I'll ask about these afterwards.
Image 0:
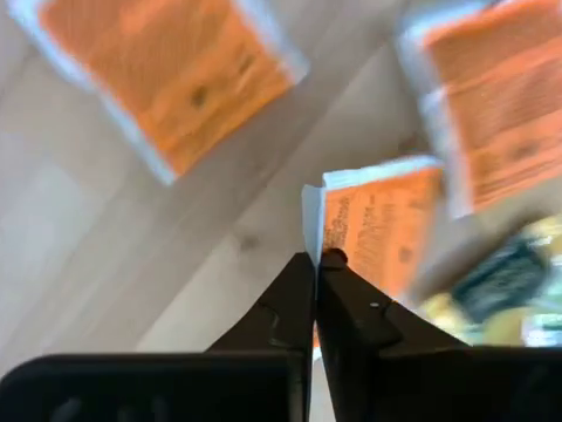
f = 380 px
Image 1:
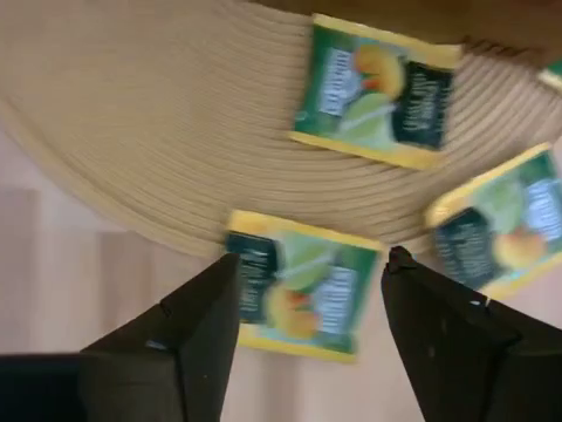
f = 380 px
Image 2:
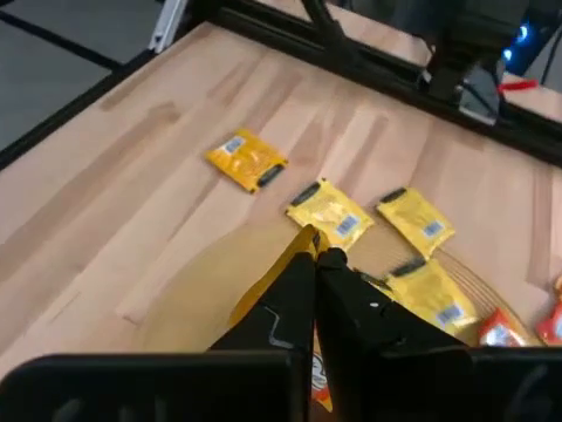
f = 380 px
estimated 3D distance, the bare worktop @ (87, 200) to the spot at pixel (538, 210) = 50 cm
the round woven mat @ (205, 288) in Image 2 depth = 34 cm
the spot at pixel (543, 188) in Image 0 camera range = 15 cm
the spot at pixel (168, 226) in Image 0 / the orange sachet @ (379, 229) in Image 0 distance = 8 cm
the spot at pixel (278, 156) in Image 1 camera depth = 19 cm
